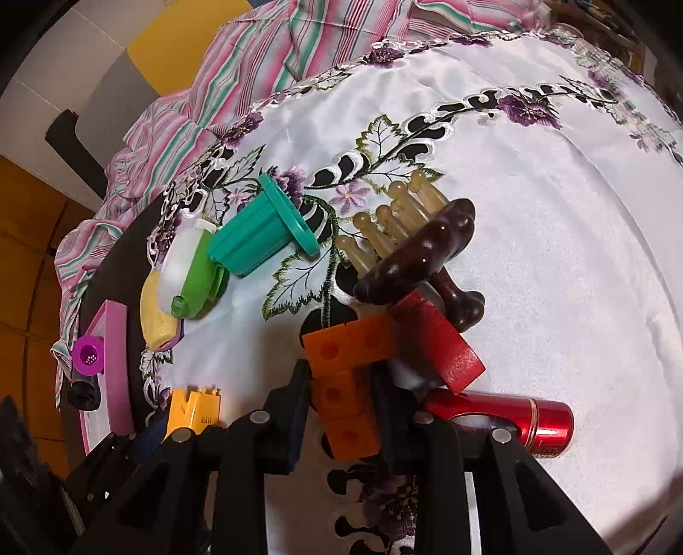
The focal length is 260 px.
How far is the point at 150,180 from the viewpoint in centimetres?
41.0

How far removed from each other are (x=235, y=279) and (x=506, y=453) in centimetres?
18.0

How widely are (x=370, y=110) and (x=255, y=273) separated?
0.560 ft

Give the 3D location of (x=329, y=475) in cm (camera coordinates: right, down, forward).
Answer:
(-0.5, 9.2, 11.3)

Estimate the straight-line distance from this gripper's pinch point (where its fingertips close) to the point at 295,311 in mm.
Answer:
45

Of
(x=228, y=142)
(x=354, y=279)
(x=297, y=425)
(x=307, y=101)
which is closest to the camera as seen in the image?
(x=297, y=425)

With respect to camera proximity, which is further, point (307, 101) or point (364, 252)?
point (307, 101)

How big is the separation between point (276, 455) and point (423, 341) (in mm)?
65

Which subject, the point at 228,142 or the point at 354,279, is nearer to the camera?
the point at 354,279

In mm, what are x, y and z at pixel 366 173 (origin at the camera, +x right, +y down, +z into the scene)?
(19, -86, 166)

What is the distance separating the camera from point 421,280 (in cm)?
8.8

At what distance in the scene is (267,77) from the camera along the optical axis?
33.8cm

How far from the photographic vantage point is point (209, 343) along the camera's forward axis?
166 millimetres

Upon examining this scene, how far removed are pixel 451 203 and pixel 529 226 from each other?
2.75 inches

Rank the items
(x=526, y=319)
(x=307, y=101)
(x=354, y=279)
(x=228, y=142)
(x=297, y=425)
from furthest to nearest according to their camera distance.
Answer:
(x=228, y=142) → (x=307, y=101) → (x=354, y=279) → (x=526, y=319) → (x=297, y=425)

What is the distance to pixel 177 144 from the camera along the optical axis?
39.1 centimetres

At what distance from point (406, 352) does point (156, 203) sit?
0.398 meters

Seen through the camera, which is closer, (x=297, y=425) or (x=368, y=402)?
(x=297, y=425)

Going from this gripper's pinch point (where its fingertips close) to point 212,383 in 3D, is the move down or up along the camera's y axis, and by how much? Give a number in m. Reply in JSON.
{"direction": "down", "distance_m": 0.021}

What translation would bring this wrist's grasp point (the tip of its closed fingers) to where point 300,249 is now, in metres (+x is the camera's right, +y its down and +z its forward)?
(-0.026, -0.067, 0.034)

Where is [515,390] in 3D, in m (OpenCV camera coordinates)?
(0.081, 0.043, 0.096)

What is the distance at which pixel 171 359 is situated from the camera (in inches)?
6.89

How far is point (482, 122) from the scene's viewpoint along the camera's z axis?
144 millimetres

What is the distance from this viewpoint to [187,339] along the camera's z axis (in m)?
0.175

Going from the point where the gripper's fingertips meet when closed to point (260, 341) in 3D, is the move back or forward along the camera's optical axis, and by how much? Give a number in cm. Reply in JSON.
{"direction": "forward", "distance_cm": 2.4}

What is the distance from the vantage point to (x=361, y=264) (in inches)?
4.08

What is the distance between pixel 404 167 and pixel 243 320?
14.7 cm
